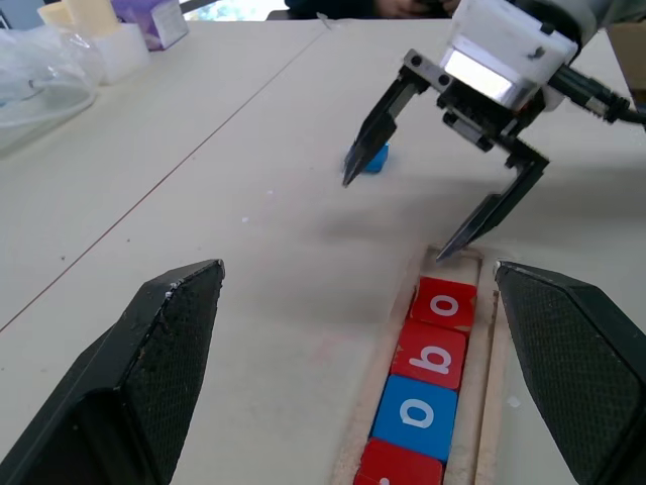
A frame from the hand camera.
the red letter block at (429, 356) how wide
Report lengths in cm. Approx. 3.1 centimetres.
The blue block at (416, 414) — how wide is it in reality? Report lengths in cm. Approx. 3.2 centimetres.
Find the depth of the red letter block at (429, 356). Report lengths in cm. Approx. 19.2 centimetres.
